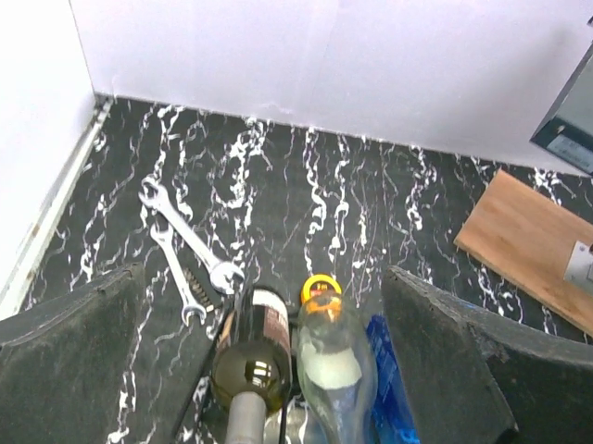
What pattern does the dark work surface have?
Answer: White marble-like veining
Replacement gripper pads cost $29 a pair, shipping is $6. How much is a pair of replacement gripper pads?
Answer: A pair of replacement gripper pads costs $29.
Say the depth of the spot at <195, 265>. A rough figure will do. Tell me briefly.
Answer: The camera is separated from the spot at <195, 265> by 570mm.
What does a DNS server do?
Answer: Translates domain names into IP addresses
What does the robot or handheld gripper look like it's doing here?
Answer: It seems to be reaching for or handling the bottles between its fingers.
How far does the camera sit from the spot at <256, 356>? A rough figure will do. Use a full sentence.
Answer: The distance from the camera to the spot at <256, 356> comes out to 351mm.
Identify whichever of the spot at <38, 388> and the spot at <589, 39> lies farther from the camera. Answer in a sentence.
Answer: Between the spot at <38, 388> and the spot at <589, 39>, the object deeper in the scene is the spot at <589, 39>.
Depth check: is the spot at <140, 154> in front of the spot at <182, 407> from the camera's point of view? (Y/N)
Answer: N
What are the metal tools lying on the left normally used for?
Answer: They're wrenches, used for tightening or loosening nuts and bolts.
